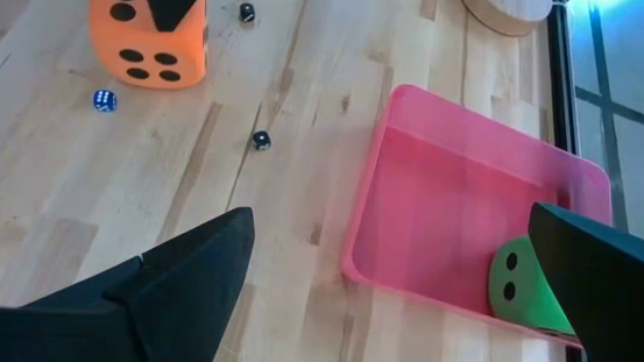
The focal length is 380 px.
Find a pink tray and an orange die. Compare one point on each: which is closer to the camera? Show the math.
Pink tray: at (458, 175), depth ≈ 42.5 cm
Orange die: at (153, 58), depth ≈ 31.0 cm
Depths: 31.0 < 42.5
Closer: orange die
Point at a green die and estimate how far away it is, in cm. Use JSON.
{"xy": [525, 305], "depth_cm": 32.6}
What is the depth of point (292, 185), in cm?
36.2
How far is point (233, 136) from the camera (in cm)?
36.1
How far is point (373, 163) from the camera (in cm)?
33.9
